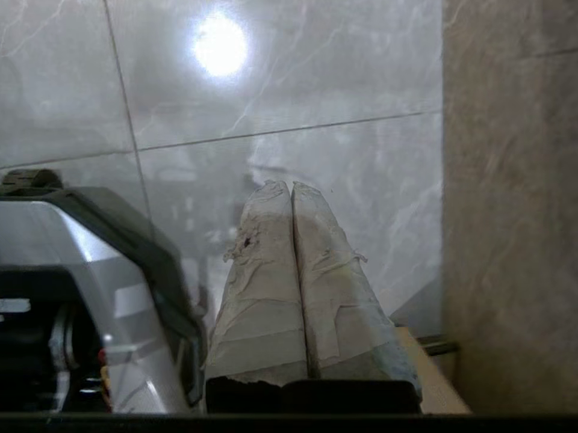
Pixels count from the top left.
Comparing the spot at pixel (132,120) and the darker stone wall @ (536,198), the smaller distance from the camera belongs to the darker stone wall @ (536,198).
